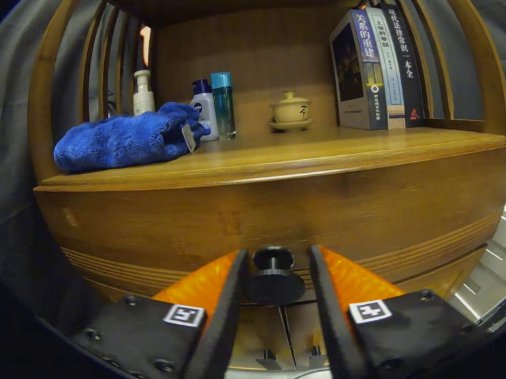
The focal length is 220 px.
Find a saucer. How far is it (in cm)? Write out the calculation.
Position in the image: (286, 126)
Edge pixels: (272, 127), (311, 123)
Size in pixels = √((311 - 272)² + (127 - 123)²) = 39 px
Real size ≈ 8.3 cm
Depth = focal length × real size / size in pixels = 220 × 8.3 / 39 = 46.8 cm
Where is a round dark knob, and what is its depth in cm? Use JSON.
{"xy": [276, 286], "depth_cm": 11.7}
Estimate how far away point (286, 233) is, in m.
0.15
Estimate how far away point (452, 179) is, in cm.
14.9
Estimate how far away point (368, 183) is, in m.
0.15
